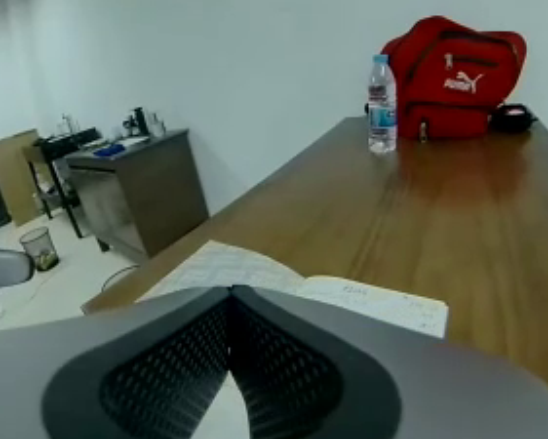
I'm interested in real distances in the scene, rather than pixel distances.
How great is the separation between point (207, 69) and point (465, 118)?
1.074 m

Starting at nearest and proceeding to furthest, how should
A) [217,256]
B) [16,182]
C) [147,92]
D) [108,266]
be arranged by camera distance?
[217,256], [147,92], [108,266], [16,182]

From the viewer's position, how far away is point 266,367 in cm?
9.0

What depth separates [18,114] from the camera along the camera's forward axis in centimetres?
247.5

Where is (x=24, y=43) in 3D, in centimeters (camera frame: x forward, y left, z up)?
(208.3, 264.9, 173.9)

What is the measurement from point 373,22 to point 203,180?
117.6 centimetres

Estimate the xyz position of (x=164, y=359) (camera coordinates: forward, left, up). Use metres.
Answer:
(0.074, 0.027, -0.038)

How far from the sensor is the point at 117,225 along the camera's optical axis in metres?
1.532

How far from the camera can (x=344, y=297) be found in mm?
304

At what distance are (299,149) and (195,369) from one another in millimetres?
1157

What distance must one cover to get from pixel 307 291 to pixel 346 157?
438 millimetres

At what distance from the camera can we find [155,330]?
0.076 m

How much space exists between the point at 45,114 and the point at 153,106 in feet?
6.897

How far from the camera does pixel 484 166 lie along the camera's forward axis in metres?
0.482

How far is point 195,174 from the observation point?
1617 mm

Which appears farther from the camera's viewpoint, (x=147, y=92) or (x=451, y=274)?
(x=147, y=92)

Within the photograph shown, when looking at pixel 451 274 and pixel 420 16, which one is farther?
pixel 420 16

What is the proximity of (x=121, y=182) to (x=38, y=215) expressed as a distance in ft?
8.319

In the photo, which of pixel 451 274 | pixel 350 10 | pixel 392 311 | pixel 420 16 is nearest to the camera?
pixel 392 311

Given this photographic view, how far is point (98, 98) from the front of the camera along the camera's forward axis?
1.841 m

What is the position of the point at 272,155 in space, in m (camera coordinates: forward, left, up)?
(1.275, 0.006, 0.280)

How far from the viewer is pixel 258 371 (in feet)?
0.309
